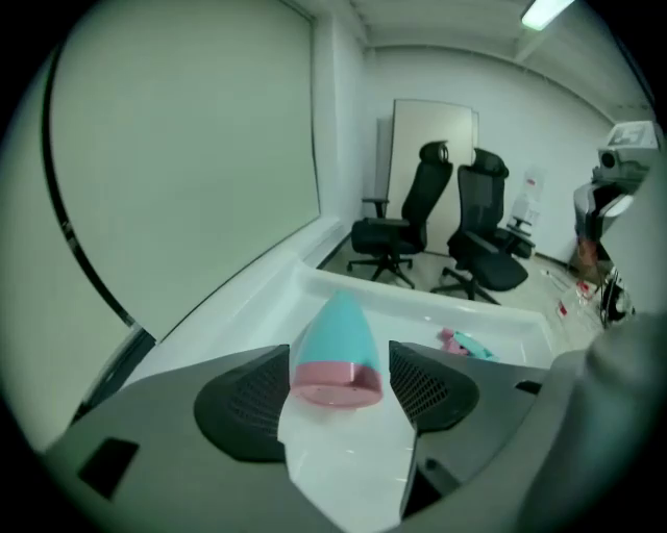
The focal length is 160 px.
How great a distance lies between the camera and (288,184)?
1168 mm

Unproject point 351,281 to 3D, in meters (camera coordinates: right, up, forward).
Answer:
(0.023, -0.026, 0.263)

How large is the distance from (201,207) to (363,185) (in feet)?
6.685

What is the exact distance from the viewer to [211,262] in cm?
76.1

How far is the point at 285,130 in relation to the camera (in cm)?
94.7

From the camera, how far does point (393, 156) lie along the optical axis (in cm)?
156.4

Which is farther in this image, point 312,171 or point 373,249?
point 312,171

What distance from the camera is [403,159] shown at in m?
1.542

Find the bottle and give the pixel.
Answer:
(336, 338)

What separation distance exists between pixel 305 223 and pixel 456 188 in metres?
1.753

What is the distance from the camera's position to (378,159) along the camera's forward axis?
202.1cm

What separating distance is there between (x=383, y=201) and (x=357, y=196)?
2.921 ft

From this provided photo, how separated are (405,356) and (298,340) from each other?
0.181m

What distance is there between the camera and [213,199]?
2.235ft

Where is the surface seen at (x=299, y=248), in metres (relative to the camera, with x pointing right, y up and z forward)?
(-0.296, 0.139, 1.194)

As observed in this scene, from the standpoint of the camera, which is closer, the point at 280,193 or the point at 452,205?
the point at 280,193

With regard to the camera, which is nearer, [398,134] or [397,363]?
[397,363]

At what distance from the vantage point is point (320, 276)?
0.285m
